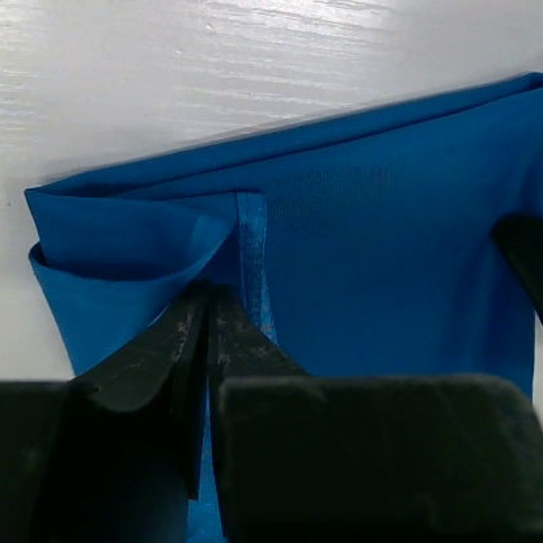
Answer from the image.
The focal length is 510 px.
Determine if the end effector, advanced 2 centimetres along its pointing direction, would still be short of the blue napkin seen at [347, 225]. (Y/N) Y
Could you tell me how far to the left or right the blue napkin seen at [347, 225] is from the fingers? Maybe 46 millimetres to the right.
